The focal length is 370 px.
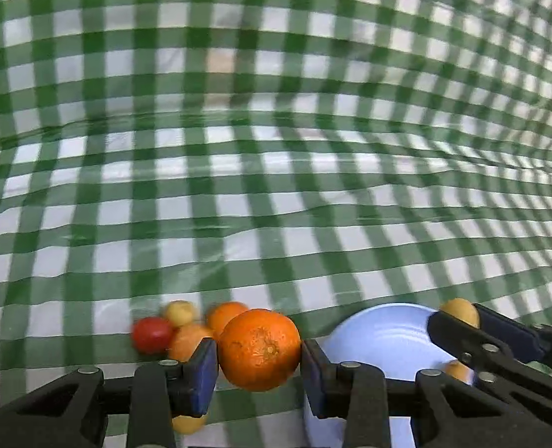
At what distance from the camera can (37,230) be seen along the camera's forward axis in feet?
1.006

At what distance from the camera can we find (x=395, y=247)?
38.6cm

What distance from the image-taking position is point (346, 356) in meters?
0.289

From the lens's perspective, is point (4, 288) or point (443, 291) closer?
point (4, 288)

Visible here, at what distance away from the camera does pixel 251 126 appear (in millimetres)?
465

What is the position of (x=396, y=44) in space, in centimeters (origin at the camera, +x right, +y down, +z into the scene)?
(16.9, -25.4, 45.2)

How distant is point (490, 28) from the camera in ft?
1.490

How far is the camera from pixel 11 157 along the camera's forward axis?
363mm

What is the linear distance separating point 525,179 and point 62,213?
71.7 cm

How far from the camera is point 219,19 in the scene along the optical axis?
0.376 metres

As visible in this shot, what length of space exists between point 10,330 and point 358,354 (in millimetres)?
299

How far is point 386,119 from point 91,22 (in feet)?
1.406

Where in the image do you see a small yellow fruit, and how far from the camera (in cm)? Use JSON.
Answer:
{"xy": [181, 312], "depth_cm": 27.6}

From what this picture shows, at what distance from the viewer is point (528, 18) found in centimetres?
45.3

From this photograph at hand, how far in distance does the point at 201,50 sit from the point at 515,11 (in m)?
0.513

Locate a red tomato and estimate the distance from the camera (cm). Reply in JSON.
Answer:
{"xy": [152, 335], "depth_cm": 25.7}

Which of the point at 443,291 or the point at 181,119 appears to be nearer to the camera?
the point at 443,291

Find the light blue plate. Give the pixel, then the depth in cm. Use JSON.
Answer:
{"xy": [375, 339], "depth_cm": 30.7}

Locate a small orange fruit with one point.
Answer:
[457, 370]

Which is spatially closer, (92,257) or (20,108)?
(92,257)

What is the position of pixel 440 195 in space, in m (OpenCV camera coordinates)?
(0.224, -0.042, 0.465)
